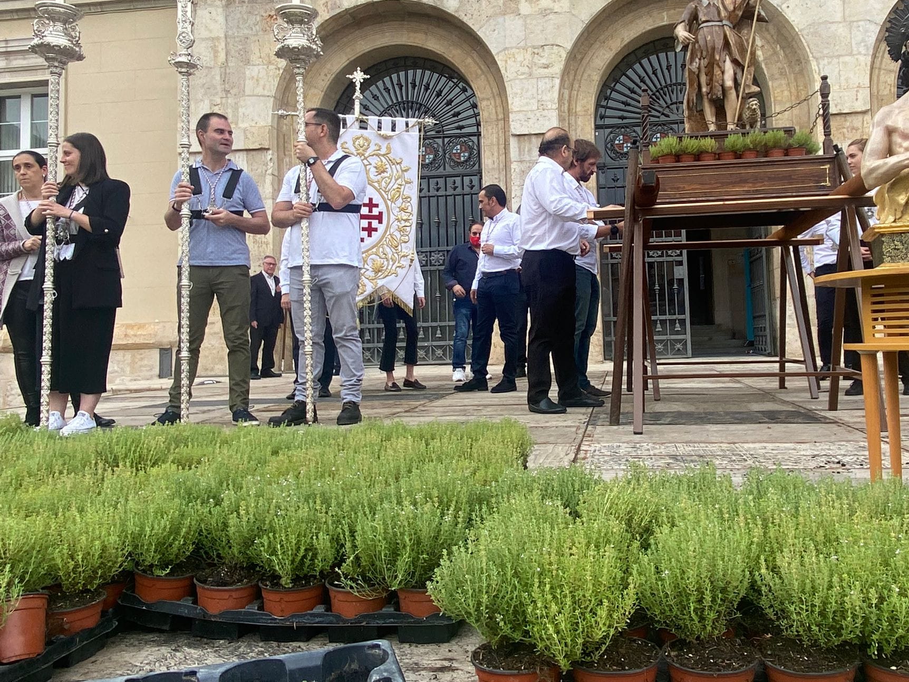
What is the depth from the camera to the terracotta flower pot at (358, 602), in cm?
172.6
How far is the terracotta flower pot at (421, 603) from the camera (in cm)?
170.0
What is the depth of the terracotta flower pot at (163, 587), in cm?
185.0
